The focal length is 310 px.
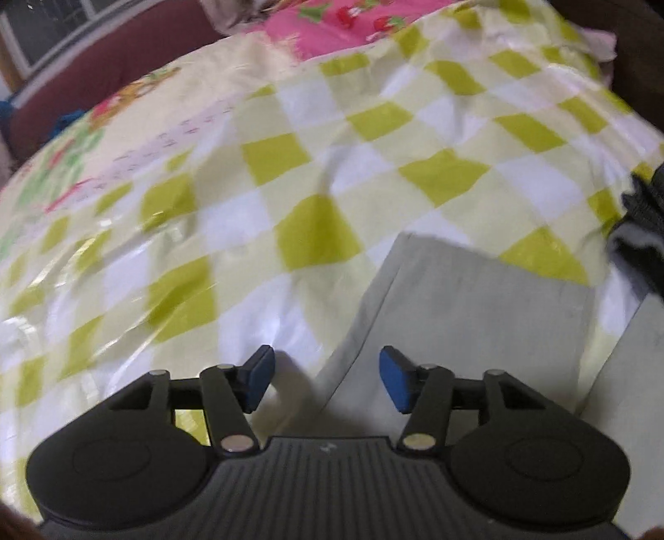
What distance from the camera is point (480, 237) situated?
0.573 feet

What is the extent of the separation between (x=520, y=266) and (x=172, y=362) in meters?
0.223

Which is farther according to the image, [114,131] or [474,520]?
[114,131]

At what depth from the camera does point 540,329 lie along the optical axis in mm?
137

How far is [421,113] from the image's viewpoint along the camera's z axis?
256 millimetres

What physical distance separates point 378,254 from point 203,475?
0.552ft

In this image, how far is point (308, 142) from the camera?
271 mm

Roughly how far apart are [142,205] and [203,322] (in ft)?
0.516

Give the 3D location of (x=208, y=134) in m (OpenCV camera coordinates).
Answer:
(-0.130, -0.153, 0.282)

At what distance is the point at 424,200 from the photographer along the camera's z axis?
0.206 m

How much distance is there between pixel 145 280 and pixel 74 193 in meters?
0.311

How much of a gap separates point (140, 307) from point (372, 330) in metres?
0.170

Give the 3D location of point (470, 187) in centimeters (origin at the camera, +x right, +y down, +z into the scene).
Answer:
(9.8, -6.6, 19.7)

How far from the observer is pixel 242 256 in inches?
8.50

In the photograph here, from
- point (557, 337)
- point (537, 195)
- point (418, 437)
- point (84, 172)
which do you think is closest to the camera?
point (418, 437)

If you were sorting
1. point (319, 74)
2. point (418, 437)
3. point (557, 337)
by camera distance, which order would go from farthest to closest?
point (319, 74) → point (557, 337) → point (418, 437)

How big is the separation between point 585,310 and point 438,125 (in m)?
0.197

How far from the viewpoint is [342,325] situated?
0.569ft

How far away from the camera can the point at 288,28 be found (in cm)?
44.5

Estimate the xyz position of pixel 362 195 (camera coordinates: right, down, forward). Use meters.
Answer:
(0.023, -0.063, 0.226)

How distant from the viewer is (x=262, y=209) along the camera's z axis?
0.238m

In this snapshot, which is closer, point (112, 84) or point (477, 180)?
point (477, 180)

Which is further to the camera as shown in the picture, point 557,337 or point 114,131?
point 114,131
